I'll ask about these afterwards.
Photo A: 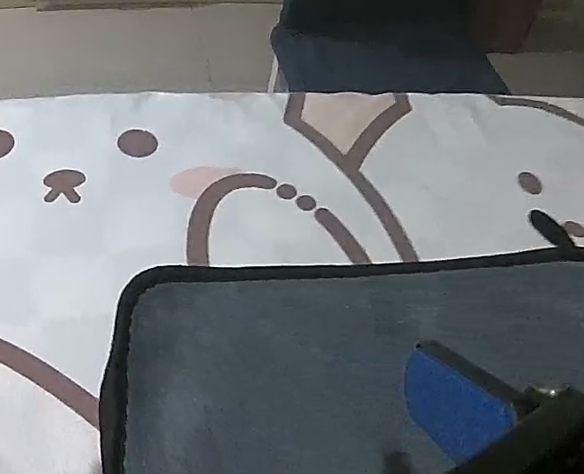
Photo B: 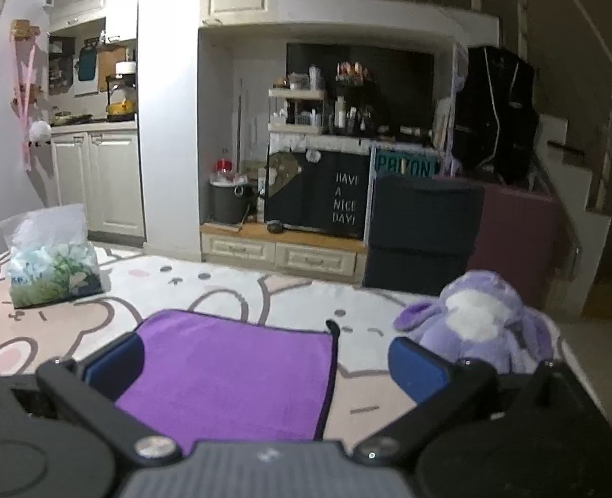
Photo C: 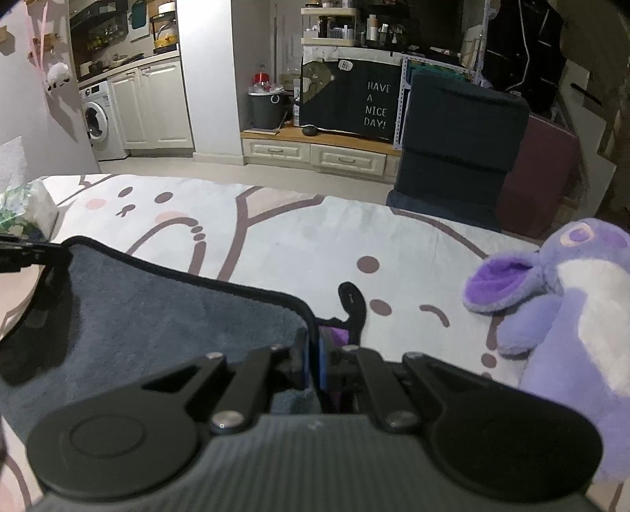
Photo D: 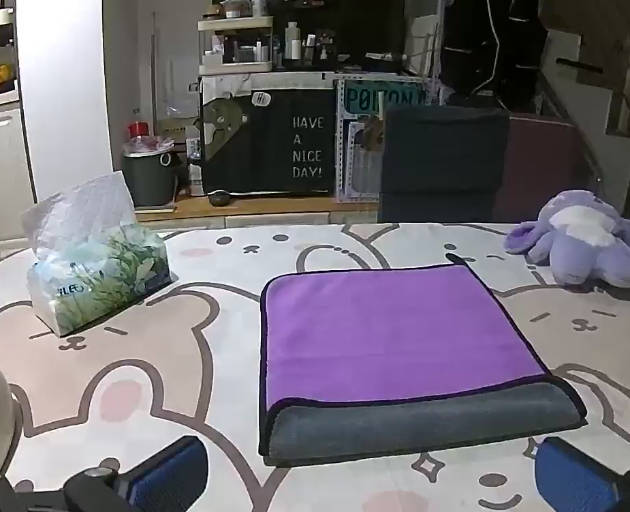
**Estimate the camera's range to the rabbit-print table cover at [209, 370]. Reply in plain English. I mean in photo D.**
It's roughly 50cm from the lens.

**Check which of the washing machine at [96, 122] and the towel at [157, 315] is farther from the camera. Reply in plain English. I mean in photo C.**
I'd go with the washing machine.

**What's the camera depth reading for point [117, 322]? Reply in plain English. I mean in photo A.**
Its depth is about 29cm.

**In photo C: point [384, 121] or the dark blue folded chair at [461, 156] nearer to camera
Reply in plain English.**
The dark blue folded chair at [461, 156] is closest.

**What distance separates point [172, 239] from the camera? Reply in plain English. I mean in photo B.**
It's about 245cm away.

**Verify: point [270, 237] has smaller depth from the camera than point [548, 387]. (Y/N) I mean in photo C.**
N

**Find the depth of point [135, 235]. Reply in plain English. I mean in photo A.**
35cm.

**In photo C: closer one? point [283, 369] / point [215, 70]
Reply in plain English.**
That's point [283, 369].

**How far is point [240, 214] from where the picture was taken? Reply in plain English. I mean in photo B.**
About 239cm.

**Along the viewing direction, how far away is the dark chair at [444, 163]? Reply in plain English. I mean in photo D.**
The depth is 143cm.

